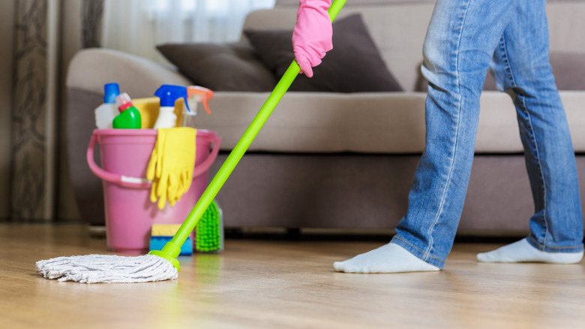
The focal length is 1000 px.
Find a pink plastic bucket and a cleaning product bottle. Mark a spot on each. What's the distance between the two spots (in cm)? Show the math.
Pink plastic bucket: at (136, 186), depth: about 246.0 cm
Cleaning product bottle: at (107, 107), depth: about 256.8 cm
Offset in the image plane: about 22.3 cm
Depth offset = 256.8 - 246.0 = 10.8 cm
Distance = sqrt(offset in the image plane^2 + depth offset^2) = sqrt(22.3^2 + 10.8^2) = 24.8 cm
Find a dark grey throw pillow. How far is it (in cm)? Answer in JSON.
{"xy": [337, 62], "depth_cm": 318.3}
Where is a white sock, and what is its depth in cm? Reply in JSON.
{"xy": [385, 261], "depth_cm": 206.6}
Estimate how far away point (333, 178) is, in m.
2.78
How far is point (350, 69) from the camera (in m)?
3.18
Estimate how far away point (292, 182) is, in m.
2.79
